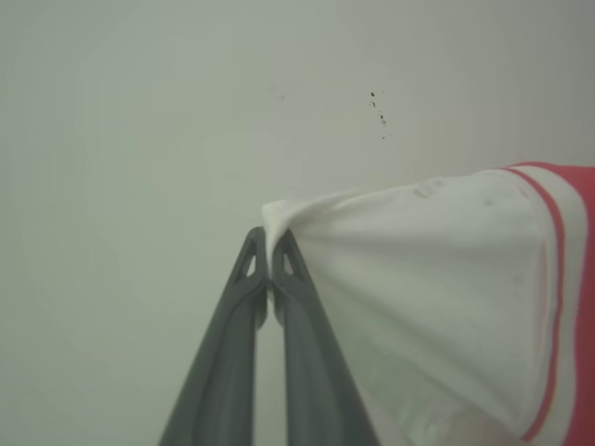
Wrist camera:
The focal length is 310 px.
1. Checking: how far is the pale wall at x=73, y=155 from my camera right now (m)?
Estimated at 0.375 metres.
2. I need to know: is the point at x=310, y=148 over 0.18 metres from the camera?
yes
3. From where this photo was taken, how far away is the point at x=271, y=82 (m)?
Depth: 0.340 metres.
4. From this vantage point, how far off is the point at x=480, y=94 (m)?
That's 0.312 metres.
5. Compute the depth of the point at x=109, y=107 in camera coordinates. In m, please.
Its depth is about 0.381 metres.
